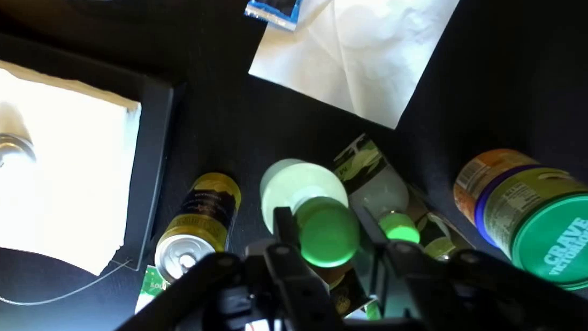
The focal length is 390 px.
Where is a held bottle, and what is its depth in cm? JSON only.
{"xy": [300, 181], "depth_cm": 20.4}
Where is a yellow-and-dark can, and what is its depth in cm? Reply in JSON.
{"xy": [198, 222], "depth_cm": 32.7}
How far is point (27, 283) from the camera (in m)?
0.535
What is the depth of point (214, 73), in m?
0.406
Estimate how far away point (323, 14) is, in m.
0.370
